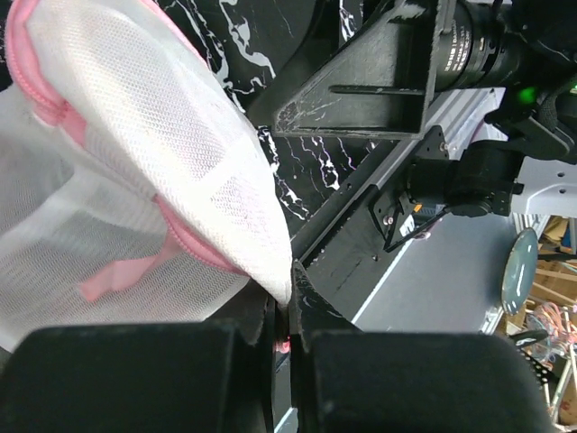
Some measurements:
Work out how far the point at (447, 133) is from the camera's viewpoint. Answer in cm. 57.4
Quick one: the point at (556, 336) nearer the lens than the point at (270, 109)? No.
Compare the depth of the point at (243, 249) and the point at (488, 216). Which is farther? point at (488, 216)
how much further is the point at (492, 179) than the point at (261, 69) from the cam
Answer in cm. 5.7
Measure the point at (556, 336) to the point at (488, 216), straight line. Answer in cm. 271.7
